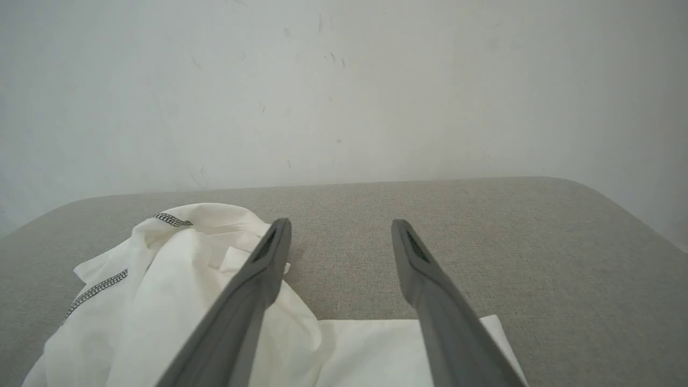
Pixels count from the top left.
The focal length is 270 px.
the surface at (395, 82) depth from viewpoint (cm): 49.7
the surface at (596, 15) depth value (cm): 40.3
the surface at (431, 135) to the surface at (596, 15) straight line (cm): 31.8
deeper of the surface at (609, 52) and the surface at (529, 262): surface at (609, 52)
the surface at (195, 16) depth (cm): 47.6
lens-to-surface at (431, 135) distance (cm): 54.2
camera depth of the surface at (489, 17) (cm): 42.6
